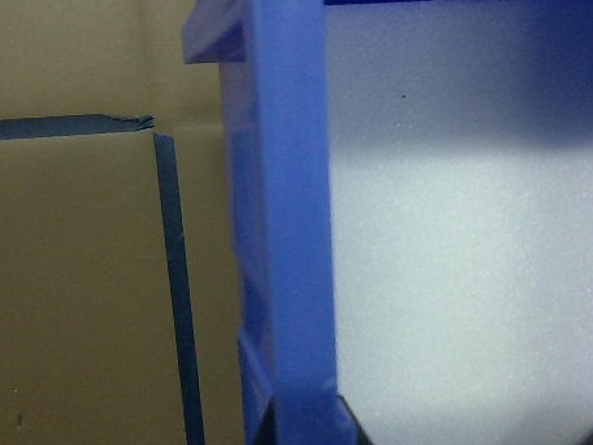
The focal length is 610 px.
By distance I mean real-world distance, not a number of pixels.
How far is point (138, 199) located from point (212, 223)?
40 millimetres

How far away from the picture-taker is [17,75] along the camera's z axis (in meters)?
0.293

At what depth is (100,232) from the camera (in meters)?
0.311

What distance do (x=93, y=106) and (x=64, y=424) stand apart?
175 millimetres

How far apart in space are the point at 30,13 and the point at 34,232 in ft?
0.359

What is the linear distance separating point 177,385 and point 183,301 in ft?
0.158

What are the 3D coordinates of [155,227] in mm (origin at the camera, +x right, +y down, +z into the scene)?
(-74, 2, 313)

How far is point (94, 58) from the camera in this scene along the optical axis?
0.295m

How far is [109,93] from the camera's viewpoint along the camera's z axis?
29.8cm

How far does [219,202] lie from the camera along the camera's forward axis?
0.315 meters

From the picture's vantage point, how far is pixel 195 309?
0.324 metres

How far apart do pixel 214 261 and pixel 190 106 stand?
0.081 meters

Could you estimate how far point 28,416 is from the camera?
1.073 ft

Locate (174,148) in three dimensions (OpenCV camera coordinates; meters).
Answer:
(-0.062, -0.038, 0.307)

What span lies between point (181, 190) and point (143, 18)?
8.7 cm

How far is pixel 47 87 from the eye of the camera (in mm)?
295

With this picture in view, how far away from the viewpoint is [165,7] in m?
0.293

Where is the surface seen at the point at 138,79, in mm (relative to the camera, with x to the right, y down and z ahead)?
(-79, -72, 298)
